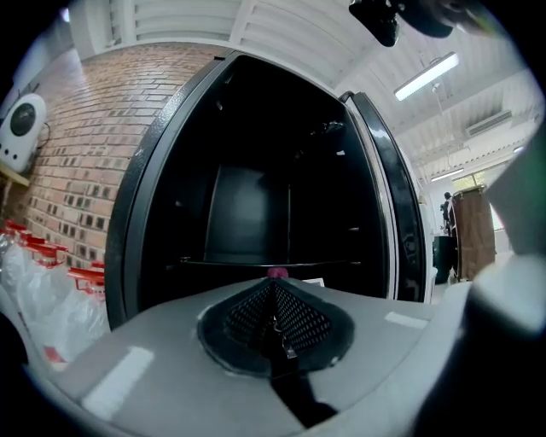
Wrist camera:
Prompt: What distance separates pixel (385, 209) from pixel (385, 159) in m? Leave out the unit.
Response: 0.104

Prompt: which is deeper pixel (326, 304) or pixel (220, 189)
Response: pixel (220, 189)

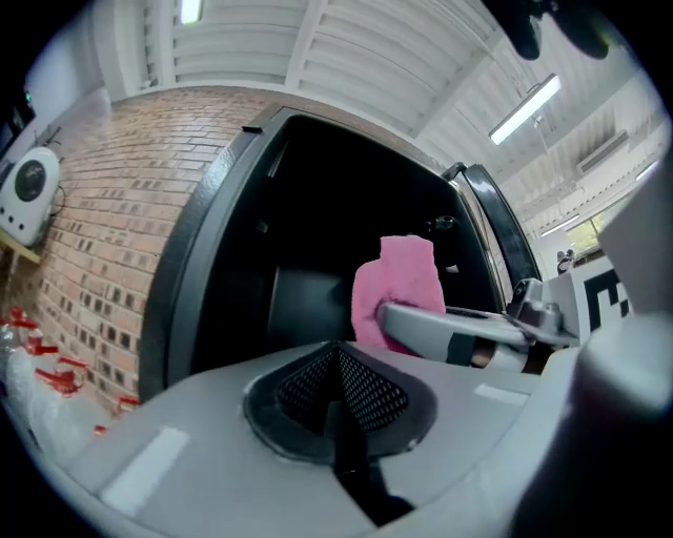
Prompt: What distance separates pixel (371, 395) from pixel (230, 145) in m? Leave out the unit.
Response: 0.209

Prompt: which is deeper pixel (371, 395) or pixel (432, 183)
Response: pixel (432, 183)

